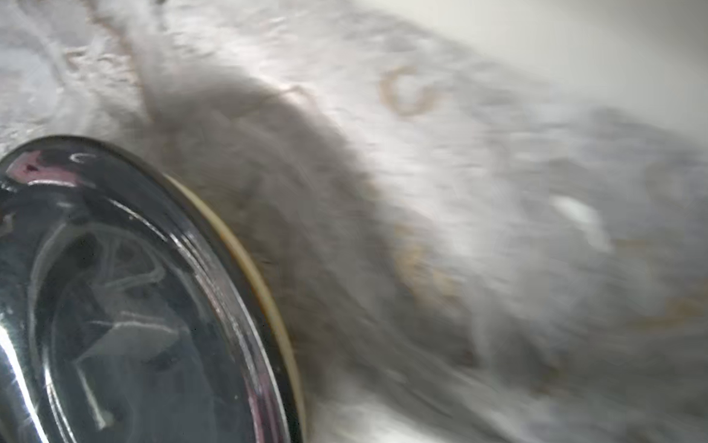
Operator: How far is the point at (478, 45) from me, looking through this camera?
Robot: 106 mm
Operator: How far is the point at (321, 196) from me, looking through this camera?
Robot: 121 mm
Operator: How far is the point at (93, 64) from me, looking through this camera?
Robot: 146 mm
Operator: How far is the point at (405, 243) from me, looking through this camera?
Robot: 114 mm
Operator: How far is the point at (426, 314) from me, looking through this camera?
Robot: 114 mm
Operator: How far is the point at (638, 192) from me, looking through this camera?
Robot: 98 mm
